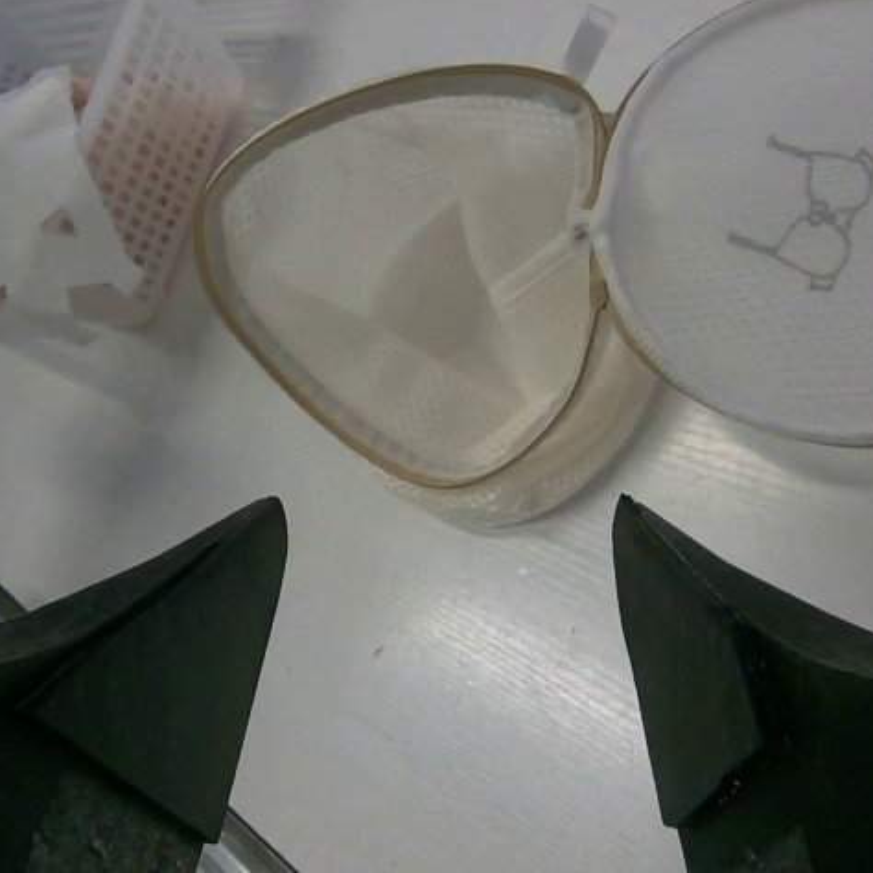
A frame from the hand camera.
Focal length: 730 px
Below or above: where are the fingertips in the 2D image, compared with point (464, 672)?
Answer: Above
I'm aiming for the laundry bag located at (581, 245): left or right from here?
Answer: Right
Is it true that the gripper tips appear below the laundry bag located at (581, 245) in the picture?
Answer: Yes
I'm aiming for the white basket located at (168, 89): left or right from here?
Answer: Left
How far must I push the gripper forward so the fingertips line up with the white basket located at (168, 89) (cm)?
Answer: 35.7 cm
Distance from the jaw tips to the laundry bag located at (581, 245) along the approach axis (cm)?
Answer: 13.5 cm
